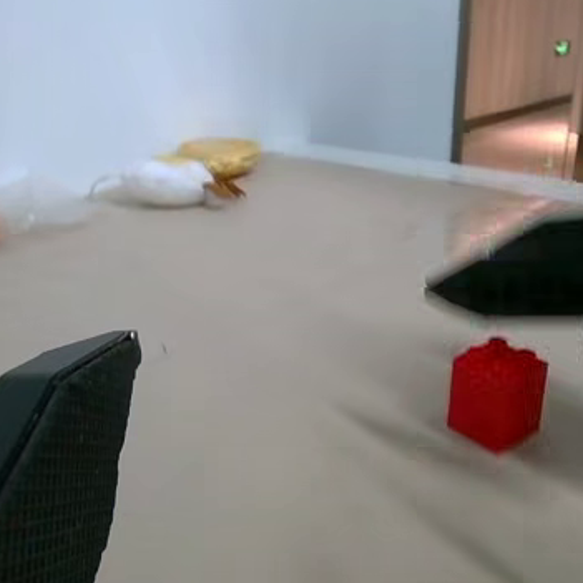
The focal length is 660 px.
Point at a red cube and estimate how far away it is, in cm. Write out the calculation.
Pixel: (497, 379)
Edge pixels: (488, 449), (504, 341)
Span in pixels = sqrt((504 - 488)^2 + (449 - 341)^2) = 109 px
True span: about 4.8 cm
Depth = focal length * true span / span in pixels = 660 * 4.8 / 109 = 29.1 cm
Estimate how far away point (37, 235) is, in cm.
61.7
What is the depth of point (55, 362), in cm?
8.1
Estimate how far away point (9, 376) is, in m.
0.08
